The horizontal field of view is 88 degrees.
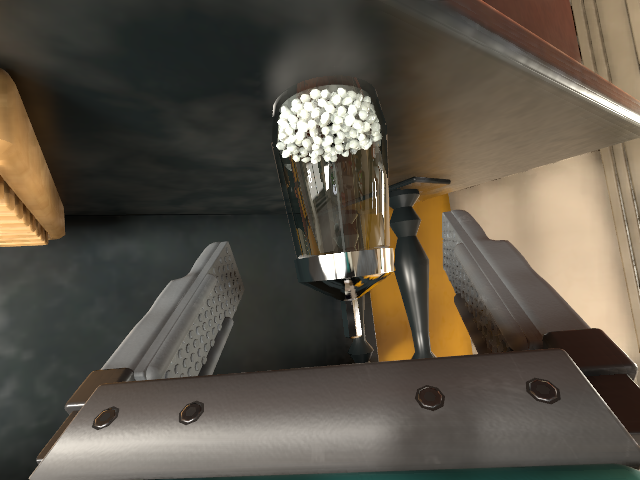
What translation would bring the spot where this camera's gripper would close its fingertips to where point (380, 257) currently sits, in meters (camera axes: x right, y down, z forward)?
(0.022, 0.002, 0.009)

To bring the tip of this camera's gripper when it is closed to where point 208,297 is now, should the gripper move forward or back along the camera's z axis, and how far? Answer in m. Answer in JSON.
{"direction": "back", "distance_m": 0.026}

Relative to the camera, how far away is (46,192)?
0.206 metres

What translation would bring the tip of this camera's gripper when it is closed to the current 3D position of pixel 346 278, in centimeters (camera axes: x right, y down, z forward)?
(0.5, 1.2, 0.4)

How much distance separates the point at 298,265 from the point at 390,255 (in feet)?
0.156

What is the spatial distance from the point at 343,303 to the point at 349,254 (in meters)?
0.035

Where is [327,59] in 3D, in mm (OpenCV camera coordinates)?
(3, -81, 149)

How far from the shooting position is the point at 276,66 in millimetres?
150

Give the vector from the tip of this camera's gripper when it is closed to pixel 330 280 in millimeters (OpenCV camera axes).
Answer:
(-2, 13, 6)

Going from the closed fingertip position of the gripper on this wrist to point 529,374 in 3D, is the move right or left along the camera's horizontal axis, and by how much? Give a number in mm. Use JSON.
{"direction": "right", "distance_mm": 29}

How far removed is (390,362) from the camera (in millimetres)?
64

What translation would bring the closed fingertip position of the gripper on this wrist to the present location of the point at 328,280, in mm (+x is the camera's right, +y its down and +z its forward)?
(-3, 13, 6)

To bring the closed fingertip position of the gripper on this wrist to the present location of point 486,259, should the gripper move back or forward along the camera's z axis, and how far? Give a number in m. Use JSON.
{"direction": "back", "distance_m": 0.049}

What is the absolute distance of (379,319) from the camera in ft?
2.161

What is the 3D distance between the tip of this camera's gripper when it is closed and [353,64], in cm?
8.9

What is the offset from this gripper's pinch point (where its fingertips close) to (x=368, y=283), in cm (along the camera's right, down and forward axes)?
(1.7, 1.6, 1.3)

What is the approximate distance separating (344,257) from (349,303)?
0.033 meters

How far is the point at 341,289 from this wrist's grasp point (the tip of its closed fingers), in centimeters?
2.3

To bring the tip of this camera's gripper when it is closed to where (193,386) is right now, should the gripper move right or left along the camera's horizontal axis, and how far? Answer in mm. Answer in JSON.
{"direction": "left", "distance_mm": 33}

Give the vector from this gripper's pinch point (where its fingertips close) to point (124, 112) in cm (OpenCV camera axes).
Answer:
(-10.9, -7.3, 2.0)
